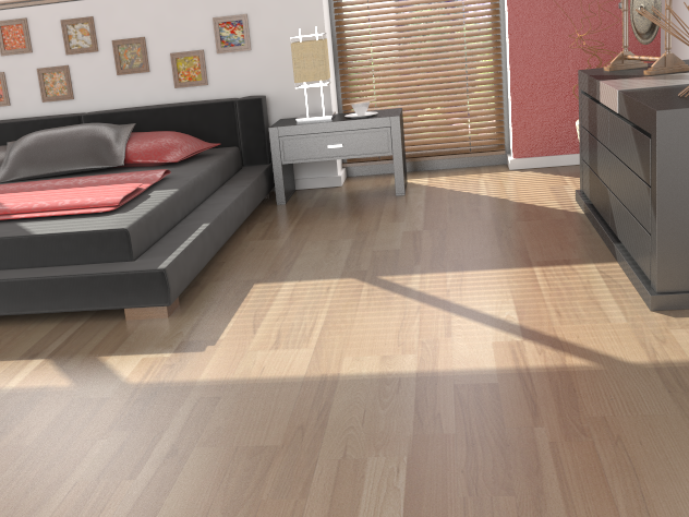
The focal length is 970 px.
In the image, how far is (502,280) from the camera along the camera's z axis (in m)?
3.51

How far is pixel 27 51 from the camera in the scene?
5665mm

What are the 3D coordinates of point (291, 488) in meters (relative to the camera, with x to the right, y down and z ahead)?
(-0.12, 0.50, 2.09)

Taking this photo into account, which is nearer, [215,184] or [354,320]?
[354,320]

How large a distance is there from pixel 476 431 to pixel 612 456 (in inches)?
12.5

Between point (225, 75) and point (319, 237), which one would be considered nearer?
point (319, 237)

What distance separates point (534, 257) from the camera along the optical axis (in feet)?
12.4

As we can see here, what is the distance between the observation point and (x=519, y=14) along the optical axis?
5.49 m

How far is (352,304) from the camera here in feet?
11.1

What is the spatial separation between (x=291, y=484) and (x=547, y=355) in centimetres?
97

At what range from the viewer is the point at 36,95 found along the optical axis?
226 inches

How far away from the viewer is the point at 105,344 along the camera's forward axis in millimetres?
3185

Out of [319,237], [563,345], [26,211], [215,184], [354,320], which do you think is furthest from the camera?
[215,184]

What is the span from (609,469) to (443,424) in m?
0.43

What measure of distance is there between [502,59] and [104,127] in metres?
2.33

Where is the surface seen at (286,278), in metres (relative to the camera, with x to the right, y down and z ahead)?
(-0.23, 0.08, 3.80)

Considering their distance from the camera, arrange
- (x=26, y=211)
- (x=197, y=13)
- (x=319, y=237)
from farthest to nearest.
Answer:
(x=197, y=13) > (x=319, y=237) > (x=26, y=211)

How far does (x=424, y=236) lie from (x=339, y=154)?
1108 mm

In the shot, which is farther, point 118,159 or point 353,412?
point 118,159

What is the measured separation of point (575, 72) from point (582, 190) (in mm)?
1179

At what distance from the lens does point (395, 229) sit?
4465mm

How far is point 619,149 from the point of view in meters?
3.57

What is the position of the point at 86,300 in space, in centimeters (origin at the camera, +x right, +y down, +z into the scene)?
(-92, 15, 340)
